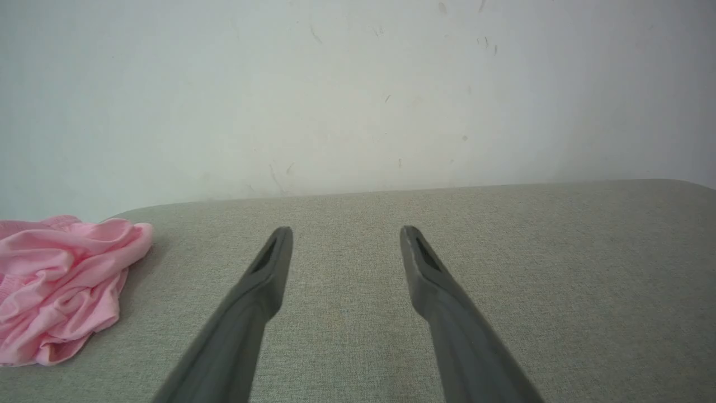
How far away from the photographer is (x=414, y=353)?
0.208 meters

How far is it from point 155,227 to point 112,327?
171mm

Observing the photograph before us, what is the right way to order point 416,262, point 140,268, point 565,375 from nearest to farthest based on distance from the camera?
point 416,262 → point 565,375 → point 140,268

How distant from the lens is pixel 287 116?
20.16 inches

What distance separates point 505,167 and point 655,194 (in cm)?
24.2

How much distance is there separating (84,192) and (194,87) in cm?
38.1

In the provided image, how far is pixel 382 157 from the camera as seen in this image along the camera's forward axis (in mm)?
566

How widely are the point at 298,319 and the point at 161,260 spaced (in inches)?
7.84

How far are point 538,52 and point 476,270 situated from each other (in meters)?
0.423

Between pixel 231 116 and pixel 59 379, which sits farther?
pixel 231 116

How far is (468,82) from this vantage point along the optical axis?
0.488 m

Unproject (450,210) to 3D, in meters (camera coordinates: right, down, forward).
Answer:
(0.126, 0.022, 0.367)

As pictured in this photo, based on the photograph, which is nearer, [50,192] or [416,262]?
[416,262]

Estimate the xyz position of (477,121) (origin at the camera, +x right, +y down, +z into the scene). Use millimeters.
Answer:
(234, -141, 529)

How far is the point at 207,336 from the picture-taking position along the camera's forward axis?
6.0 cm

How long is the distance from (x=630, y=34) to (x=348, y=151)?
0.541 meters

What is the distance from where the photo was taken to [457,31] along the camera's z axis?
44.3cm

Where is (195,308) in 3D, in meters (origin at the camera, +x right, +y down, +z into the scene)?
(-0.151, 0.108, 0.255)

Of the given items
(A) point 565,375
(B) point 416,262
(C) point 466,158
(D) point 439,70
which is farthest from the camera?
(C) point 466,158

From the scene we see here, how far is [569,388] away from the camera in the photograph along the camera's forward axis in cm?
18.1

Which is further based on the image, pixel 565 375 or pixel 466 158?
pixel 466 158

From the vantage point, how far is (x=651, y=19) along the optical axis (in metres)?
0.433

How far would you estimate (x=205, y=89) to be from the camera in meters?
0.480
